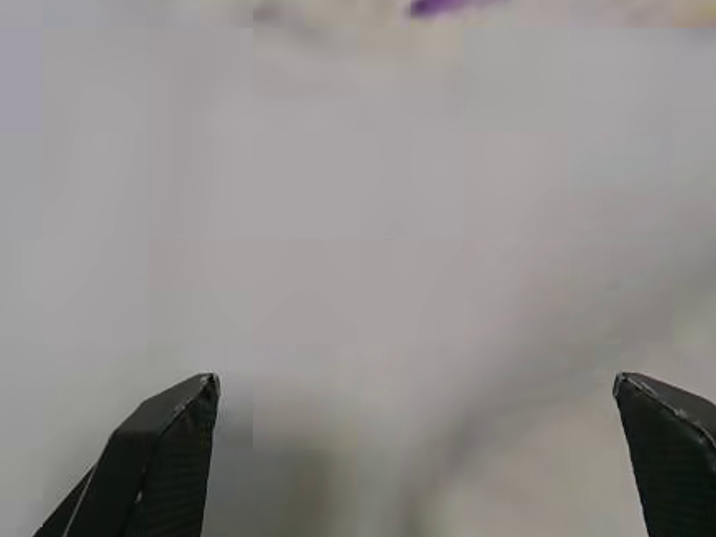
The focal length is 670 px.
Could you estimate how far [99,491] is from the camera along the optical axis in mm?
77

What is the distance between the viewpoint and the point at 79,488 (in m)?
0.089

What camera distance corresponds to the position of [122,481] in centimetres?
7.8

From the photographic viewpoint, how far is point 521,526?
10.98 inches

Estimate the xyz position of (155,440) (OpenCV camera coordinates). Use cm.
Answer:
(-2.6, 2.2, 8.5)

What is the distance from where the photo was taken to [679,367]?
32.3cm

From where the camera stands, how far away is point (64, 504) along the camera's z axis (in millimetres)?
76

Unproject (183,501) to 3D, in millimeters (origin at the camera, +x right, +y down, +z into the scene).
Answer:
(-25, 33, 91)

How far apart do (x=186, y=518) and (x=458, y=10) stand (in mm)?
366

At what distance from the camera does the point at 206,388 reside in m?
0.111

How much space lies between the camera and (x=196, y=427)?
0.101 m

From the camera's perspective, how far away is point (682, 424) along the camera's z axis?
9.1cm

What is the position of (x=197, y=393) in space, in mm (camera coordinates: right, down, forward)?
(-26, 20, 105)
